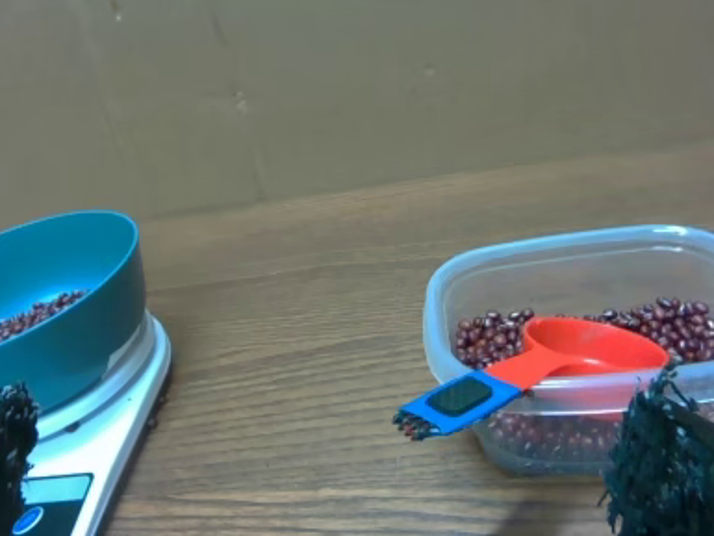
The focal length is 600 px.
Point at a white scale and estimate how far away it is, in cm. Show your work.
Position in the image: (89, 433)
Opposite edges: (53, 409), (134, 447)
Apparent size = √((134 − 53)² + (447 − 409)²) = 89 px
Real size ≈ 5.2 cm
Distance = focal length × real size / apparent size = 600 × 5.2 / 89 = 35.1 cm
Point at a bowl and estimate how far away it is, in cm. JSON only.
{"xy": [69, 251], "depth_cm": 44.5}
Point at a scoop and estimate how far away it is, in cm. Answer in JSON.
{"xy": [577, 347], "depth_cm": 28.1}
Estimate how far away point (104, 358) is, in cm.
34.9
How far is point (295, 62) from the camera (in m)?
0.59
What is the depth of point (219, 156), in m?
0.65
